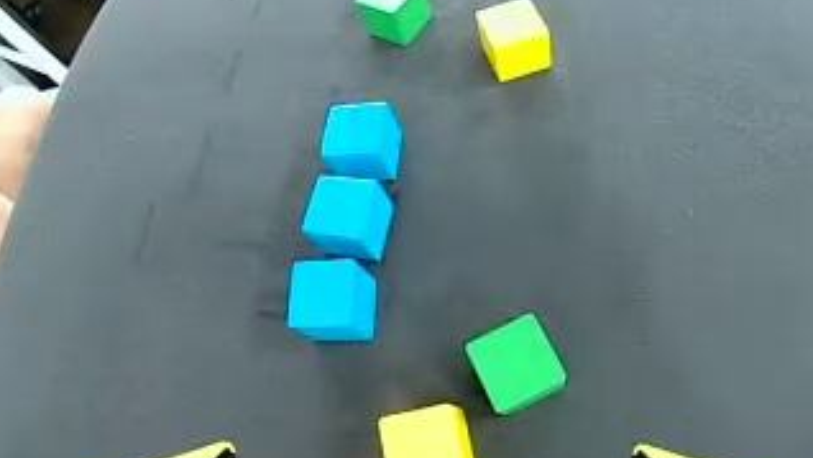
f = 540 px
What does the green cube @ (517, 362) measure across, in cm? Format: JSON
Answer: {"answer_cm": 3.0}
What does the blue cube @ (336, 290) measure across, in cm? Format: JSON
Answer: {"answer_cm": 3.9}
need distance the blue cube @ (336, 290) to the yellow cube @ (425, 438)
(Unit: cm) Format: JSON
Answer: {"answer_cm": 7.4}
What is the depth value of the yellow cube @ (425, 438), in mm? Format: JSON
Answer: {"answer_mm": 200}
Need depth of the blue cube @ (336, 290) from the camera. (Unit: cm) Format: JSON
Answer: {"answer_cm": 22.9}
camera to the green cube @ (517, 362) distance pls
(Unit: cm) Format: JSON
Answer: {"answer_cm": 20.2}
